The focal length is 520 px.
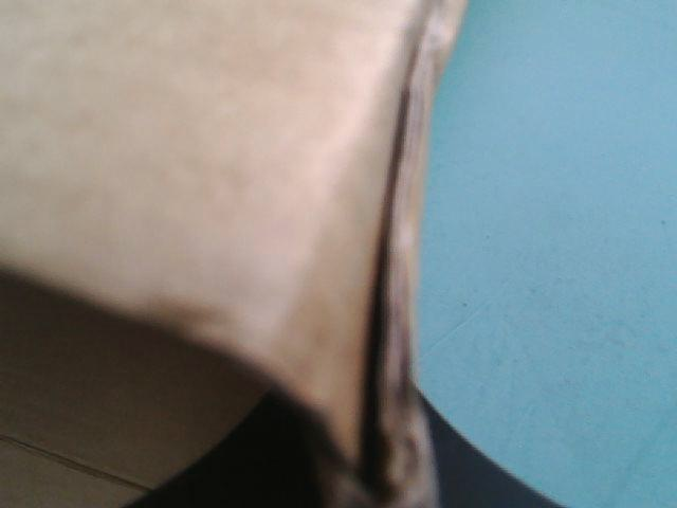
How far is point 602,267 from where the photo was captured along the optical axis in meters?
0.248

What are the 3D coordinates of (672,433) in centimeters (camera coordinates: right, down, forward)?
(13.5, 8.2, 21.2)

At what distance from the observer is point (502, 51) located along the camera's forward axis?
0.316 m

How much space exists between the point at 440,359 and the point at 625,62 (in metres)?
0.223

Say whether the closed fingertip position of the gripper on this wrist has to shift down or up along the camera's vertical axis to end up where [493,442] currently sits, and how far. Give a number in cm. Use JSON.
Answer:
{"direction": "down", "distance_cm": 5.1}

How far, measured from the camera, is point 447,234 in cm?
25.1

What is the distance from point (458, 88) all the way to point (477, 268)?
113 mm

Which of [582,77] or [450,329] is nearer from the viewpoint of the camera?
[450,329]

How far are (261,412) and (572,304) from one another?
0.194 m

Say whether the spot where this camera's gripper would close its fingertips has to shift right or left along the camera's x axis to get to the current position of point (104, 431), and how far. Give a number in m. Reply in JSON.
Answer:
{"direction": "left", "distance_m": 0.090}

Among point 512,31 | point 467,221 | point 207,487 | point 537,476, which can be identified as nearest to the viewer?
point 207,487

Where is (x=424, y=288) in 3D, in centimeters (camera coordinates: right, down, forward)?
(4.0, 2.7, 23.7)

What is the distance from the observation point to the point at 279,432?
0.077m

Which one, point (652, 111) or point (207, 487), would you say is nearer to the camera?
point (207, 487)

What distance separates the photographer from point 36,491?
19.0 centimetres

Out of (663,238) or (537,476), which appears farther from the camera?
(663,238)

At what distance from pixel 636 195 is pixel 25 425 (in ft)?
0.966

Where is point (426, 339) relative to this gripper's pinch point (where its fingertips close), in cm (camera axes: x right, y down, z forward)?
(3.7, 1.5, 10.3)

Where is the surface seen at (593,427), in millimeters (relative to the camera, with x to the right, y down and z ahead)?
(103, 79, 211)

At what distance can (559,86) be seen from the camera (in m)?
0.305

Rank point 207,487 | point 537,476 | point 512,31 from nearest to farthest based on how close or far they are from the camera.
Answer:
point 207,487 < point 537,476 < point 512,31

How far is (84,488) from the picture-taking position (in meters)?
0.192

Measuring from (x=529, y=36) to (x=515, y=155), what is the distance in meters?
0.094

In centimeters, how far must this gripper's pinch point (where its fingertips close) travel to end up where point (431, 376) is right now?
10.6

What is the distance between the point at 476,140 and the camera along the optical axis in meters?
0.282

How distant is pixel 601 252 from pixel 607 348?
0.048 meters

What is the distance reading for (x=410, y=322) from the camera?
0.751ft
